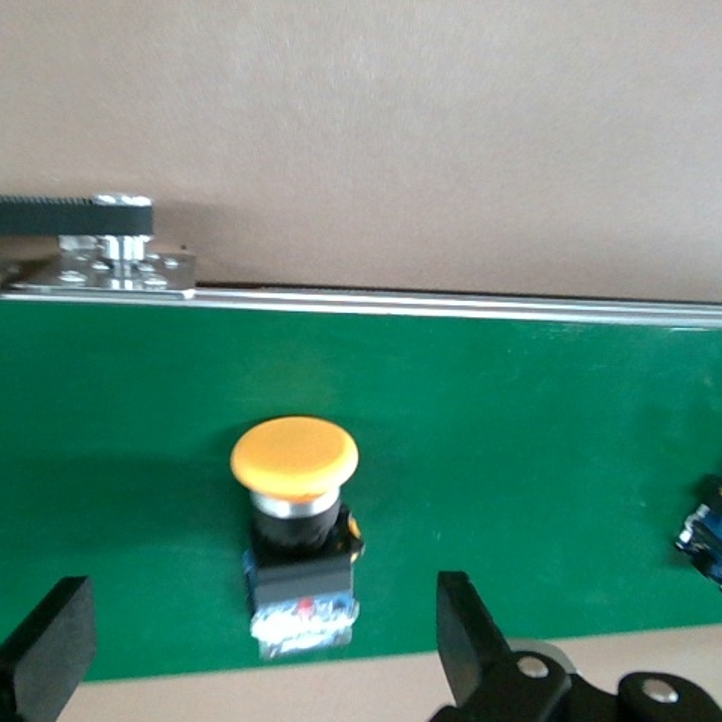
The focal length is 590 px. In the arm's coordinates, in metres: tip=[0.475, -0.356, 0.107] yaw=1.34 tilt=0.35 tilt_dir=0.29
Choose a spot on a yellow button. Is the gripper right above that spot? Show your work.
Yellow button: at (292, 458)
Going straight down, the gripper lands at: (259, 532)
Gap right in the picture ≈ 0.012 m
Gap up in the picture ≈ 0.025 m
Picture right, in the arm's axes = (cos(yaw), sin(yaw)) = (cos(1.34), sin(1.34)) = (0.229, 0.973)
Picture up, in the arm's axes = (-sin(yaw), cos(yaw)) = (-0.973, 0.229)
Move = gap right × picture right + gap up × picture up = 0.012 × (0.229, 0.973) + 0.025 × (-0.973, 0.229) = (-0.022, 0.017) m
Goal = tip + move = (0.475, -0.356) + (-0.022, 0.017) = (0.453, -0.339) m
Distance to move = √((-0.022)² + 0.017²) = 0.028 m
Lined up (within 0.02 m)? 0.028 ≥ 0.02, so no
